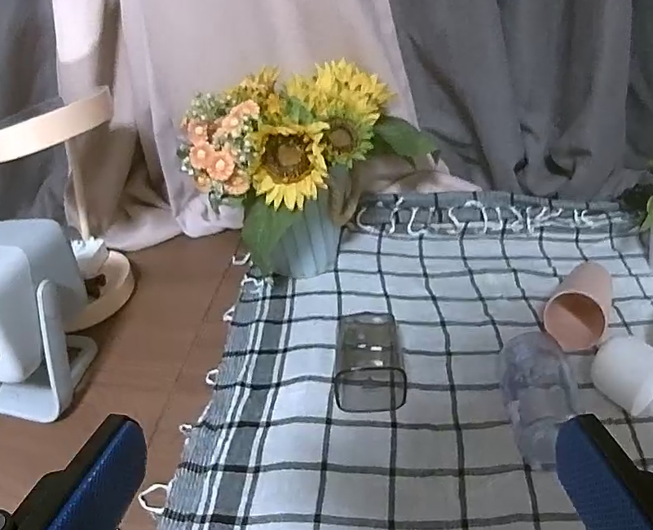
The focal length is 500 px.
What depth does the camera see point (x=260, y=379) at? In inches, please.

20.2 inches

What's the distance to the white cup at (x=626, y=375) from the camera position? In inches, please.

16.1 inches

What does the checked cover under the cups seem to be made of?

It seems to be made of woven fabric.

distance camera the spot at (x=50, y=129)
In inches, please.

19.1 inches

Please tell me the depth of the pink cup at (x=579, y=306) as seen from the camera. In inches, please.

20.4 inches

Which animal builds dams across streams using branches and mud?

The beaver builds dams from branches and mud.

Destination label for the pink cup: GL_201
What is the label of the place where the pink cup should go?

GL_201

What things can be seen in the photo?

Flowers in a pot, cups, clear containers, a checked cloth, curtains and gripper fingers

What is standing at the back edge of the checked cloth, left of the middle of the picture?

A pot of yellow and orange flowers

